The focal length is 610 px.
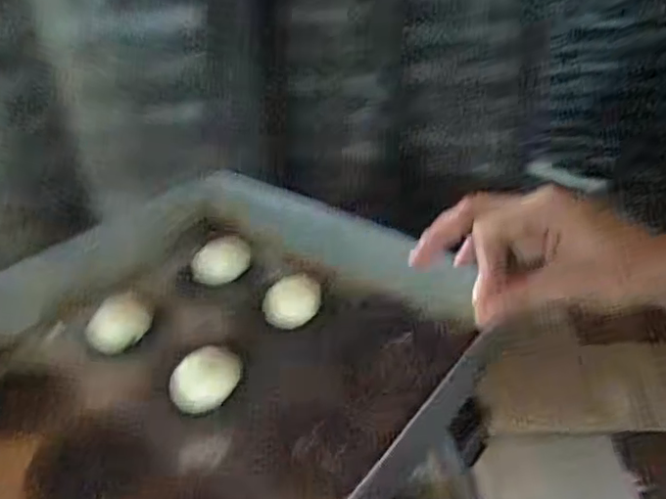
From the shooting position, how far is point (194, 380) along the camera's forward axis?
0.535 m

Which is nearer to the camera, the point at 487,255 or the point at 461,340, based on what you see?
the point at 487,255

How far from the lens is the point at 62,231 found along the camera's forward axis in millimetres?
2008

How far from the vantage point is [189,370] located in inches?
21.11

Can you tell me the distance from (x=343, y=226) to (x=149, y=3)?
3.589ft

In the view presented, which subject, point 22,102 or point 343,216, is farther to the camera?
point 22,102

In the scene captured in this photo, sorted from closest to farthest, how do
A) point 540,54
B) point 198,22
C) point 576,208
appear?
point 576,208 → point 540,54 → point 198,22

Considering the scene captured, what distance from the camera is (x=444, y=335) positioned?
597 millimetres

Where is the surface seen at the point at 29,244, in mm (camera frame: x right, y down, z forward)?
(-963, -17, 1907)

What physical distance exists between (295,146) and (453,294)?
1.015 meters

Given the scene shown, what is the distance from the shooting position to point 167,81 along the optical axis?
1739 millimetres

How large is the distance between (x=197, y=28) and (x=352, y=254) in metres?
1.046

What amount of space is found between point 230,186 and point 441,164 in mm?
259

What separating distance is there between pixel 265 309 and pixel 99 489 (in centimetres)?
22.3

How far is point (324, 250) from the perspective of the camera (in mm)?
650

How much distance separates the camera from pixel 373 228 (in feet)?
2.065

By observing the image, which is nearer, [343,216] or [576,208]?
[576,208]

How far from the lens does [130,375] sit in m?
0.585

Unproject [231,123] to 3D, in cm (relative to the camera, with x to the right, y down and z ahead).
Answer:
(-27.0, -33.5, 160.0)

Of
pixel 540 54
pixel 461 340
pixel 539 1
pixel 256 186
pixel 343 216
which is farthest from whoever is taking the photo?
pixel 256 186

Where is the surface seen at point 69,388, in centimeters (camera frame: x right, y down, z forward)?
(-24.3, 12.8, 56.1)

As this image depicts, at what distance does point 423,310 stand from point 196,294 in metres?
0.251

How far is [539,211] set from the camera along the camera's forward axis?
40.5cm
